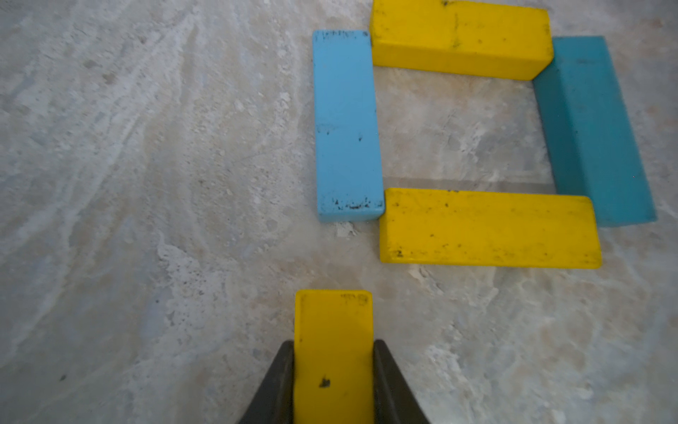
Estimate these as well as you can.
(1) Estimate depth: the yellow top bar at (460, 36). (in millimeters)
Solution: Roughly 117 mm.
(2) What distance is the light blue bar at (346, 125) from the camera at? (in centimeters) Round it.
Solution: Roughly 11 cm from the viewpoint.
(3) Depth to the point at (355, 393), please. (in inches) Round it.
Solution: 3 in or so.
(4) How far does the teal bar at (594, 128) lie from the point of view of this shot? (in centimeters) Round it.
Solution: Roughly 11 cm.
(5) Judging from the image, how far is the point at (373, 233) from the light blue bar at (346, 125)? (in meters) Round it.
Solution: I get 0.05 m.
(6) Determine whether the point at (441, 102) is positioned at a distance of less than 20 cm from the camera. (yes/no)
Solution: Yes.
